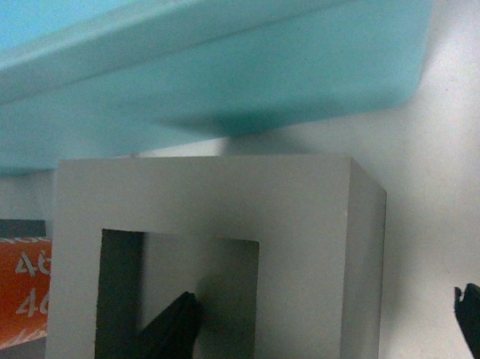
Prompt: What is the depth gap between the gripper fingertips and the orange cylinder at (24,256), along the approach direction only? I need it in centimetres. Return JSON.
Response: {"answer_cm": 4.7}

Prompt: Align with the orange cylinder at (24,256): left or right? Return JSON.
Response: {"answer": "left"}

